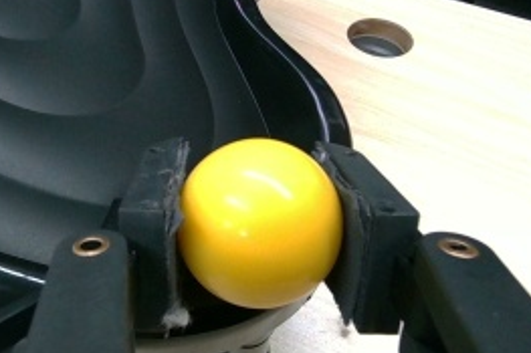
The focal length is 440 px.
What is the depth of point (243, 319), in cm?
8.9
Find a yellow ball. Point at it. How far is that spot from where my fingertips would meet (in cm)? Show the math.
Where the fingertips would meet: pixel (246, 176), depth ≈ 11.2 cm
Yellow ball: pixel (261, 230), depth ≈ 7.6 cm
Ahead = object depth - fingertip depth = 7.6 - 11.2 = -3.6 cm
Right of the fingertips ≈ 0.0 cm
Down from the fingertips ≈ 0.8 cm
Straight-line distance = sqrt(ahead^2 + right^2 + down^2) = sqrt((-3.6)^2 + 0.0^2 + 0.8^2) = 3.7 cm
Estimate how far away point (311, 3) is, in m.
0.37
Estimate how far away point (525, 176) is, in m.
0.25
